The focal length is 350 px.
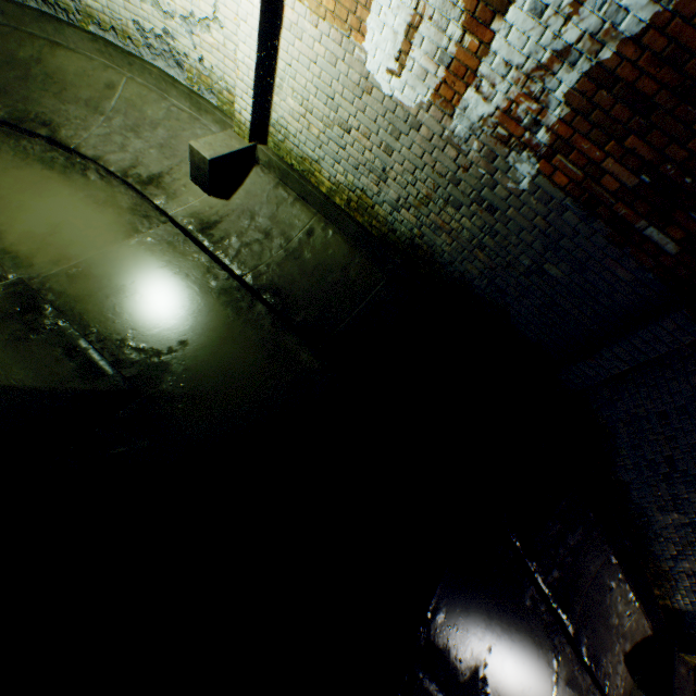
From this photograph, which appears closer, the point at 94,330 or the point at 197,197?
the point at 94,330

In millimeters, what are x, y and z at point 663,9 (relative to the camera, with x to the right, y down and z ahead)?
(1871, -2006, 2061)

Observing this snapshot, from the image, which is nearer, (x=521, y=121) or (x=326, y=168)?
(x=521, y=121)

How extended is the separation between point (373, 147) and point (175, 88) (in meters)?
3.07

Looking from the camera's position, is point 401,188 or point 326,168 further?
point 326,168

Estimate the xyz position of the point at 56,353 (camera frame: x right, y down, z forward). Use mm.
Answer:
(-2627, 54, 3131)

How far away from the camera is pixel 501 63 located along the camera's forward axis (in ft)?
8.98

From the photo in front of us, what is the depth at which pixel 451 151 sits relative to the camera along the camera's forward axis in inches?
132

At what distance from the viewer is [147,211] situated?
14.4 ft

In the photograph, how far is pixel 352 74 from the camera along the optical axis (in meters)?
3.48

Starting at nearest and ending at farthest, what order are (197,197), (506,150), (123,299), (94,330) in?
(506,150), (94,330), (123,299), (197,197)

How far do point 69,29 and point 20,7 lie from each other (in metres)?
0.55

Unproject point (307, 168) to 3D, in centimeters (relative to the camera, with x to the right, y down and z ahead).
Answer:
(-53, -233, 450)

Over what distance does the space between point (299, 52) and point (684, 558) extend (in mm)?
7799

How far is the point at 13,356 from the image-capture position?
9.81 ft

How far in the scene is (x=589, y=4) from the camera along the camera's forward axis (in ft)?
7.38

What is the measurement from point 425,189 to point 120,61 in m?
4.60

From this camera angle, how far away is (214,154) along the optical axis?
425 centimetres

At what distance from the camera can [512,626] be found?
4027 millimetres

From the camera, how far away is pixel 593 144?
2.71 metres

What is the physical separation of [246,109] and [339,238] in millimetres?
1890

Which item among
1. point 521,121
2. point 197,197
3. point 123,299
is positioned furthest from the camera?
point 197,197

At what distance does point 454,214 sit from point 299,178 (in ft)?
6.91
